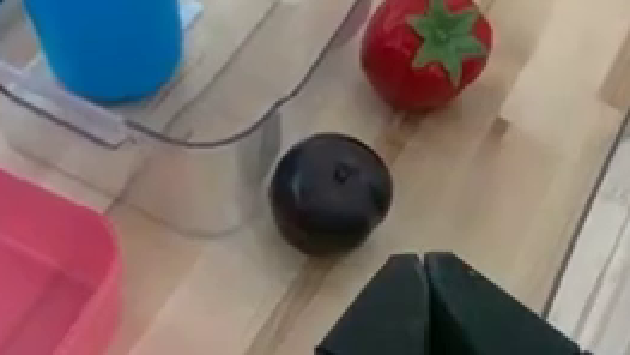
narrower than 100 mm, the dark fruit at pixel [329, 190]? True or false? true
